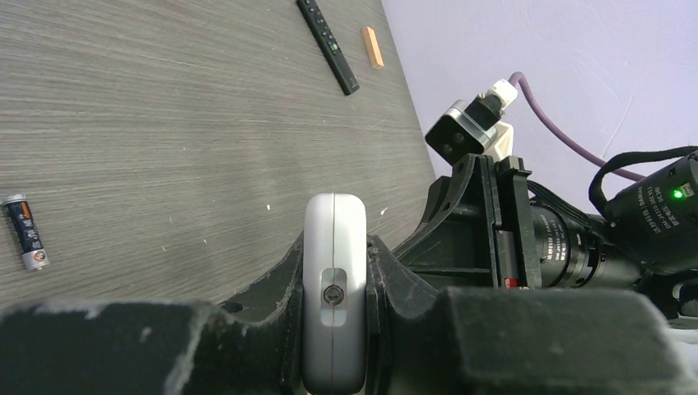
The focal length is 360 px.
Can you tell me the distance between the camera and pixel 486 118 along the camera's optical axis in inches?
10.02

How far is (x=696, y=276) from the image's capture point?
229mm

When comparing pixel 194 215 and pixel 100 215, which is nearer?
pixel 100 215

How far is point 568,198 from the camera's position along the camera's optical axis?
2.255 ft

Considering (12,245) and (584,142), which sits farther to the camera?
(584,142)

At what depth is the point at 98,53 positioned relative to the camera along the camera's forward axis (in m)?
0.256

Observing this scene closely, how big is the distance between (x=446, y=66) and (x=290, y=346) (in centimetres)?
80.5

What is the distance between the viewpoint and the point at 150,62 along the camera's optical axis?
289mm

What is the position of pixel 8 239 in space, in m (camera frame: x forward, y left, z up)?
(0.191, 0.184, -0.023)

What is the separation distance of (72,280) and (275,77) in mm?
293

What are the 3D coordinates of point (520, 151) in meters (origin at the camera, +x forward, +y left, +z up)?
(0.720, -0.350, 0.096)

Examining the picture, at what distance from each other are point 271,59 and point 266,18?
0.058 m

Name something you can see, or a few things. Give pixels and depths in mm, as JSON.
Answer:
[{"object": "loose battery", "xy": [25, 233], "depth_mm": 189}]

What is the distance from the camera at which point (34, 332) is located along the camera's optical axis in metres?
0.032

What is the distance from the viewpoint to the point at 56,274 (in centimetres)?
20.3

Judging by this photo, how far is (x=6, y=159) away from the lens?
199 millimetres

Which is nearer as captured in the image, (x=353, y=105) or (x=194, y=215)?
(x=194, y=215)

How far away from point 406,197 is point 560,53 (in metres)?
0.409
